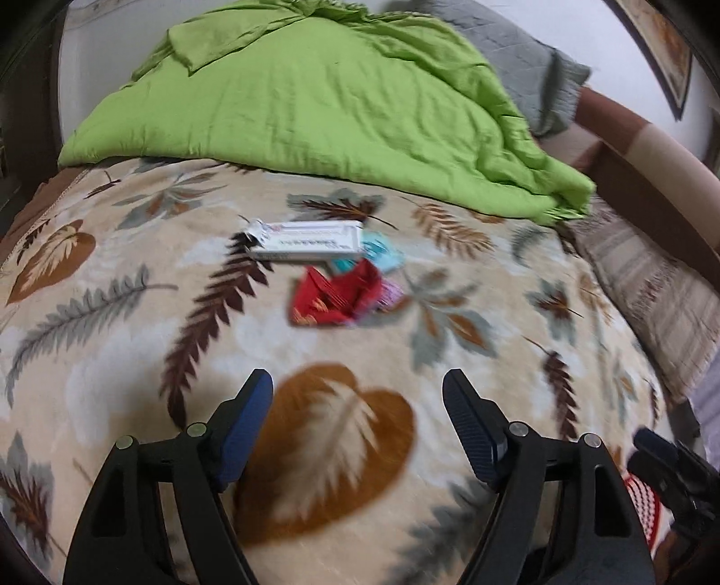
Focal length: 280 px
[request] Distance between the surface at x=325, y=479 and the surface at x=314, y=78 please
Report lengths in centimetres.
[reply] 57.8 cm
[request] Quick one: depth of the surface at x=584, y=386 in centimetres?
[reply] 25.9 cm
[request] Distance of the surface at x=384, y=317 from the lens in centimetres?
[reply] 26.6 cm
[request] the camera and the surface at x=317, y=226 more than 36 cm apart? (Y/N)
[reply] N
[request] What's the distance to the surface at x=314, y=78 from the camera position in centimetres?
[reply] 38.6 cm
